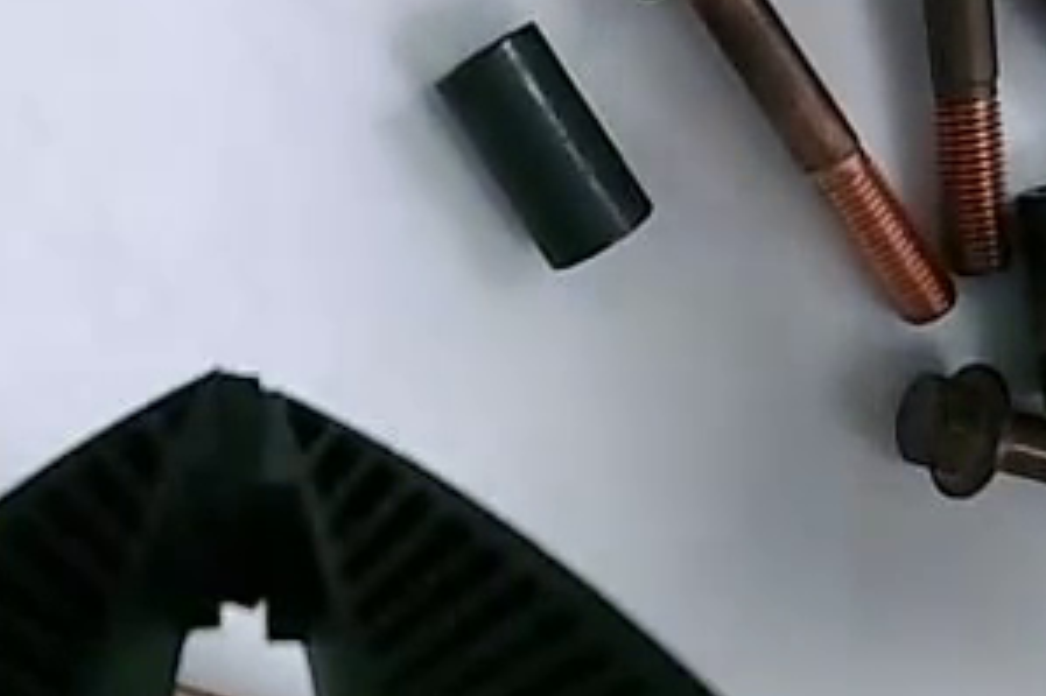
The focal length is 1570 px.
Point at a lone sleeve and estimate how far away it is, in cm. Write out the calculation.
Pixel: (543, 145)
Edge pixels: (479, 49), (611, 247)
Size in pixels = √((611 − 479)² + (247 − 49)²) = 238 px
Real size ≈ 3.4 cm
Distance from the camera = focal length × real size / size in pixels = 1570 × 3.4 / 238 = 22.4 cm
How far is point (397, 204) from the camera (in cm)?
24.3
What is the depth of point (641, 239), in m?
0.243
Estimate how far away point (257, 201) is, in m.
0.242
